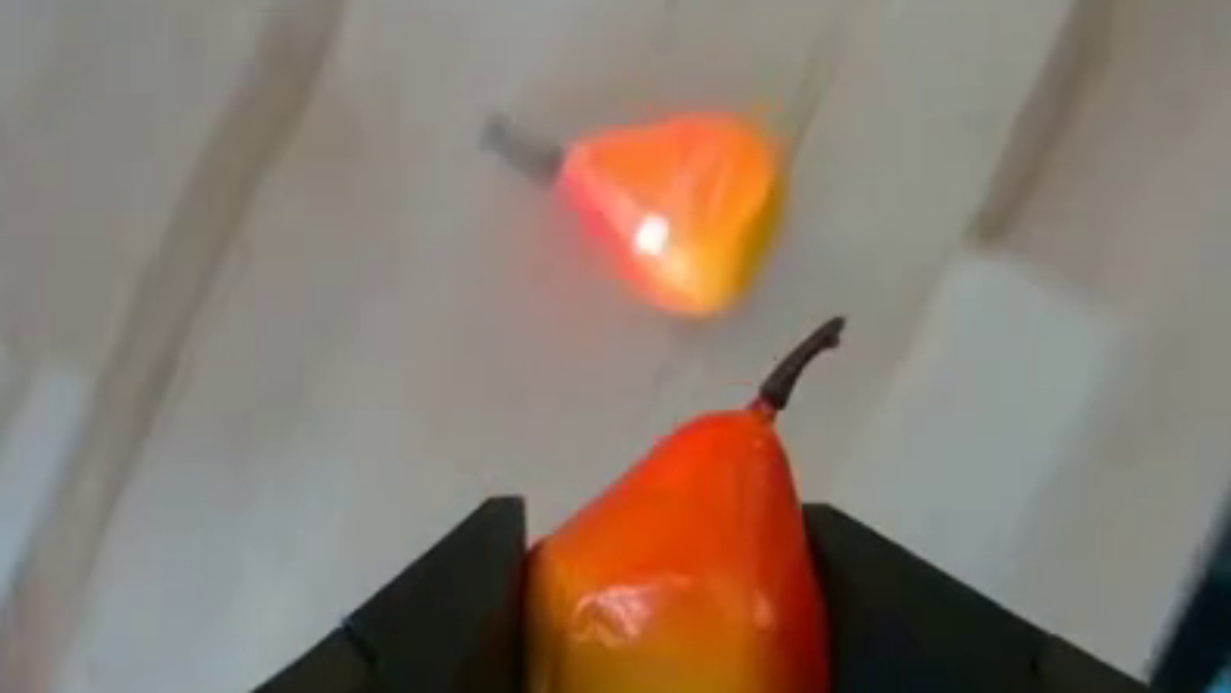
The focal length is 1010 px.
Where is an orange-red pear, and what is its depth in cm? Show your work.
Location: (682, 651)
Endpoints: (533, 553), (810, 562)
Size in the image = sqrt((810 - 533)^2 + (562 - 553)^2) = 277 px
Physical size ≈ 2.5 cm
Distance = focal length * physical size / size in the image = 1010 * 2.5 / 277 = 9.1 cm
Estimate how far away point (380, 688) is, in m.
0.065
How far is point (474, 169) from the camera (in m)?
0.169
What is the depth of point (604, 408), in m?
0.182
